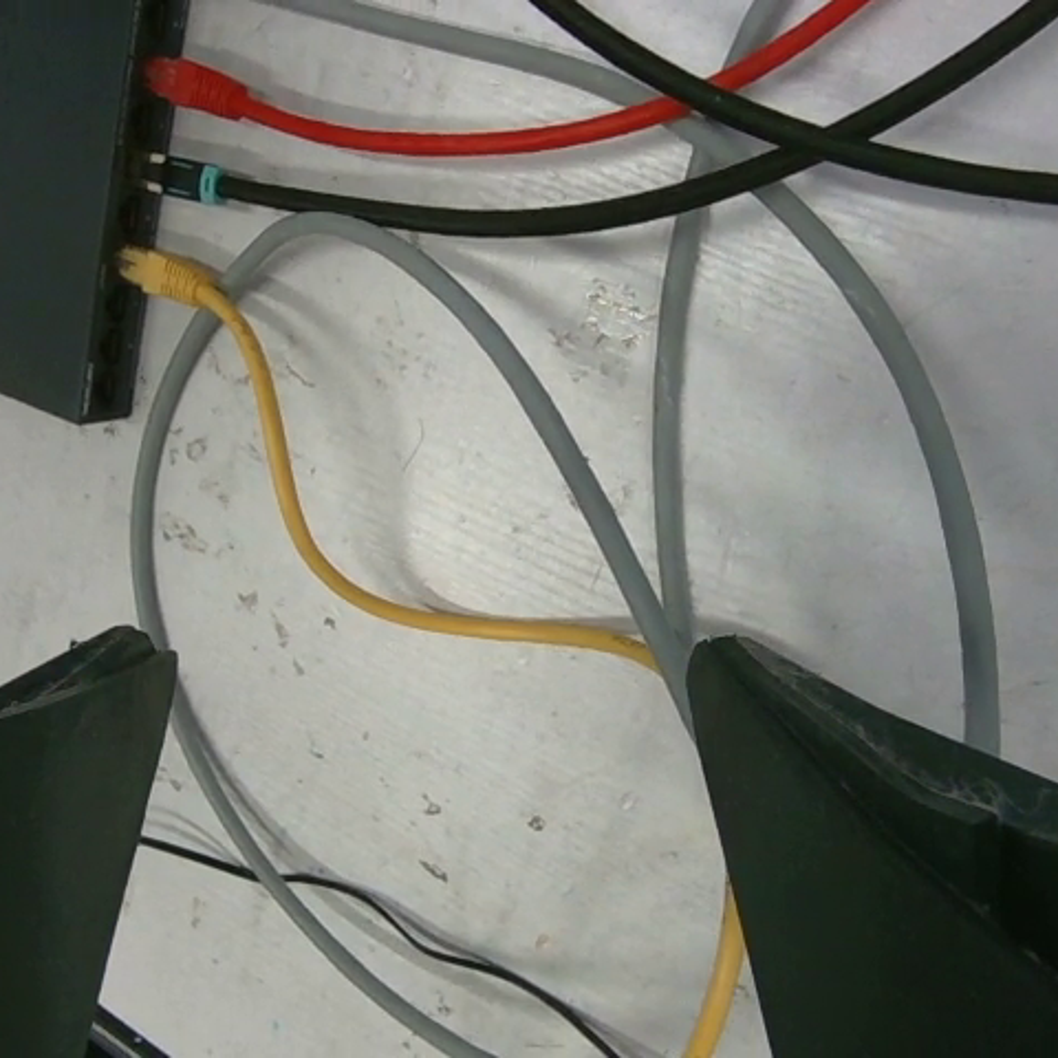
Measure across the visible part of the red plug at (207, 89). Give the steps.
Actual size ≈ 3.4 cm
Opposite edges: (146, 72), (250, 101)
Size in the image = sqrt((250 - 146)^2 + (101 - 72)^2) = 108 px
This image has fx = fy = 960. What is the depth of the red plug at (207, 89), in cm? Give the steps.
Depth = focal length * actual size / size in the image = 960 * 3.4 / 108 = 30.2 cm
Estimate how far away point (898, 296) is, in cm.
23.7
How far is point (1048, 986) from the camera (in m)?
0.064
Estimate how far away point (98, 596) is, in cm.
36.7
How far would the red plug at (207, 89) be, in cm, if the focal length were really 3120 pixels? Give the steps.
Depth = focal length * actual size / size in the image = 3120 * 3.4 / 108 = 98.2 cm
